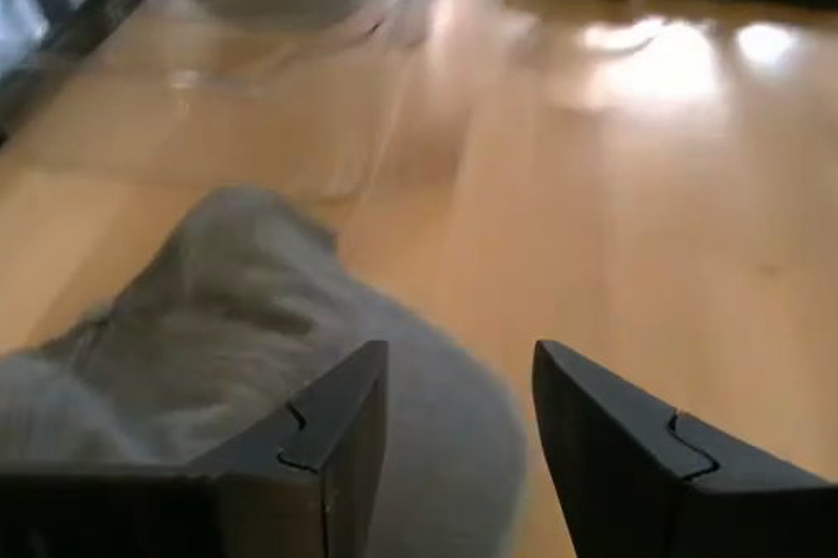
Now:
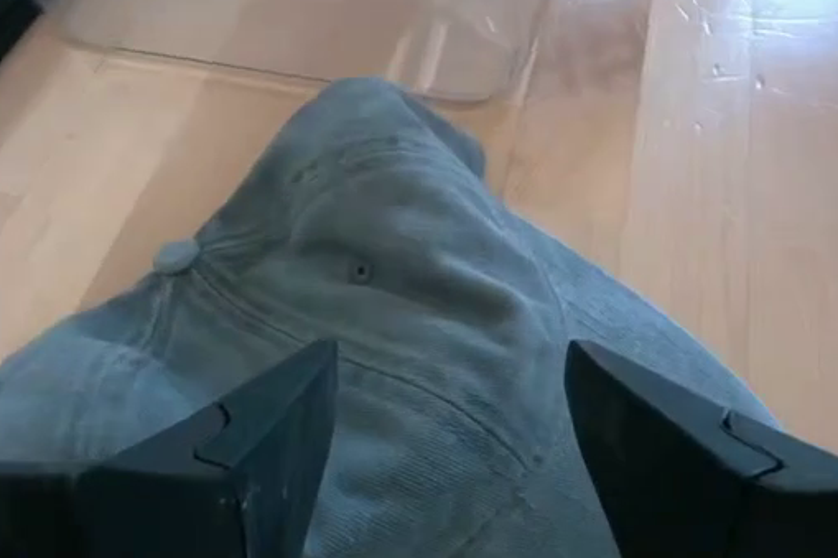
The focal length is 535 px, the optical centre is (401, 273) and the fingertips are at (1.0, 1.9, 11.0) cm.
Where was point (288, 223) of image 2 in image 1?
[185, 285]
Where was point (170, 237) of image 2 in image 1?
[97, 296]
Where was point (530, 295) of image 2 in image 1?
[361, 332]
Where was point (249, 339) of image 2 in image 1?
[153, 368]
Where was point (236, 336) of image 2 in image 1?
[142, 366]
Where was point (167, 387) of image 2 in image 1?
[92, 402]
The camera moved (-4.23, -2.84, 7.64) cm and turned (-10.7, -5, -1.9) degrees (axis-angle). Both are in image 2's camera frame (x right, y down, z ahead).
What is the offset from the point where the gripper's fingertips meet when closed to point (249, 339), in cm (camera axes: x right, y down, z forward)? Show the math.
Same point in image 1: (153, 368)
Lens distortion: small
Corrected for the turn = (153, 368) rotated by (10.7, 5, 1.9) degrees = (209, 258)
Shift in y = 258 - 339 = -81 px
Pixels from centre = 258 - 273 = -15 px
Depth = (focal length * move down - pixels from centre * move ahead) / shift = (535 * (-2.84) - (-15) * 7.64) / (-81) = (-1519.4 - (-114.6)) / (-81) = -1404.8 / (-81) = 17.3 cm
Right of the camera = (x - centre x) * depth / focal length = (249 - 401) * 17.3 / 535 = -4.9 cm
Down from the camera = (y - centre y) * depth / focal length = (339 - 273) * 17.3 / 535 = 2.1 cm
Offset = (right, down, depth) - fingertips = (-4.9, 2.1, 17.3) - (1.0, 1.9, 11.0) = (-5.9, 0.2, 6.3) cm
Between the fingers? no
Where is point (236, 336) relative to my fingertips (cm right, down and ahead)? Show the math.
Same point in image 1: (142, 366)
Lens distortion: small
Corrected for the turn = (142, 366) rotated by (10.7, 5, 1.9) degrees = (199, 256)
Shift in y = 256 - 336 = -80 px
Pixels from centre = 256 - 273 = -17 px
Depth = (focal length * move down - pixels from centre * move ahead) / shift = (535 * (-2.84) - (-17) * 7.64) / (-80) = (-1519.4 - (-129.88)) / (-80) = -1389.52 / (-80) = 17.4 cm
Right of the camera = (x - centre x) * depth / focal length = (236 - 401) * 17.4 / 535 = -5.4 cm
Down from the camera = (y - centre y) * depth / focal length = (336 - 273) * 17.4 / 535 = 2.0 cm
Offset = (right, down, depth) - fingertips = (-5.4, 2.0, 17.4) - (1.0, 1.9, 11.0) = (-6.4, 0.1, 6.4) cm
Between the fingers? no
